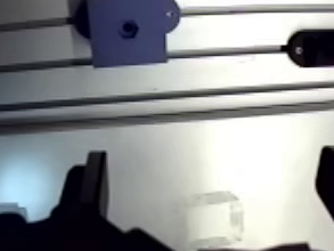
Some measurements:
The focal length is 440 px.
hey which is further back, the black cradle near column 307, row 45 or the blue block near column 126, row 25
Answer in JSON.
=> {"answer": "black cradle"}
hey which is further back, the spot at pixel column 121, row 25 or the spot at pixel column 27, row 171
Answer in JSON.
=> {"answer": "spot at pixel column 27, row 171"}
hey which is further back, the spot at pixel column 192, row 32 or the spot at pixel column 306, row 194
Answer in JSON.
=> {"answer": "spot at pixel column 306, row 194"}
Along the viewing direction, how far away is the spot at pixel column 259, row 143? Measure in m. Round it. Answer in JSON.
=> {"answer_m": 0.55}
